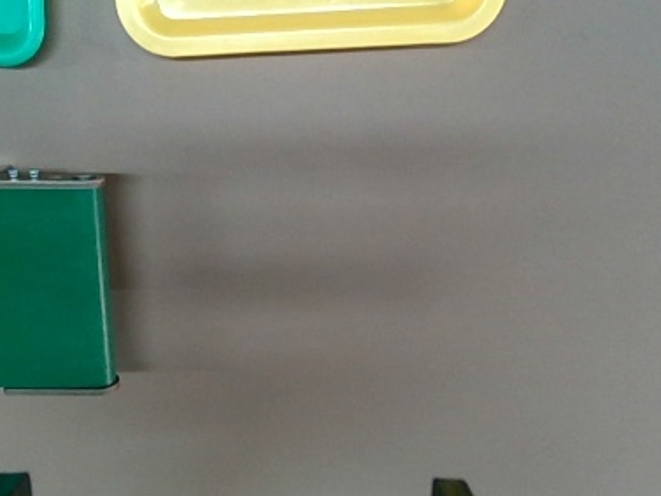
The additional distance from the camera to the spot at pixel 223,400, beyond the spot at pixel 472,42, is eight centimetres.
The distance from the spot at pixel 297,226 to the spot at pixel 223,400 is seventeen centimetres.
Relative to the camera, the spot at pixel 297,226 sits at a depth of fifty-three centimetres.
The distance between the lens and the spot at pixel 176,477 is sixty centimetres.
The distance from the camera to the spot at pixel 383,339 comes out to fifty-seven centimetres.
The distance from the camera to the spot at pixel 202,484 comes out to sixty centimetres.
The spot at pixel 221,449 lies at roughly fifty-nine centimetres from the camera.
